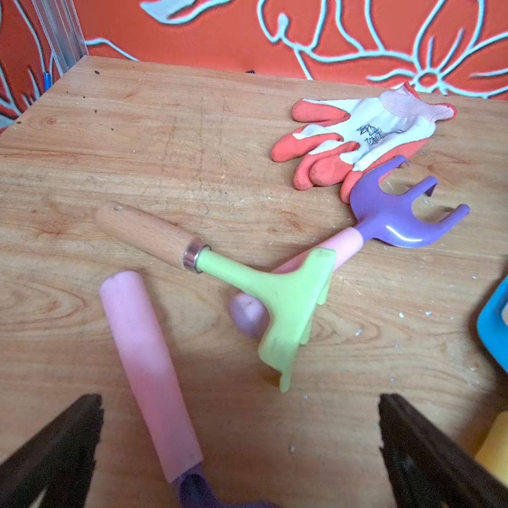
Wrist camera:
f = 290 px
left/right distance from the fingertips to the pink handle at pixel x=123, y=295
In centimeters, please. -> left: 6.3
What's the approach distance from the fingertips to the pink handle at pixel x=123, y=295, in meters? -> 0.067
